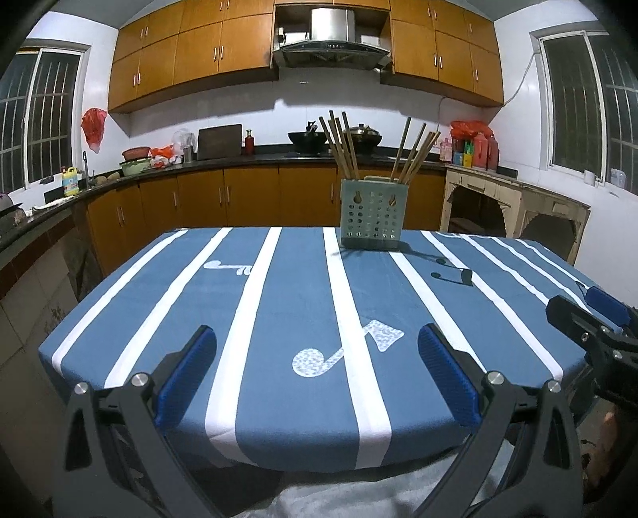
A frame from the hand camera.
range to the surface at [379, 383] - 21.5 cm
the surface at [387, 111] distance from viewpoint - 183.3 cm
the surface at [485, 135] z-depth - 160.3 cm
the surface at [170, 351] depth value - 23.2 cm
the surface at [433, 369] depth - 9.6 cm
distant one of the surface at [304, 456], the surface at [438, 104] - the surface at [438, 104]
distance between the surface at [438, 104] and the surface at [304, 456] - 258.5 cm
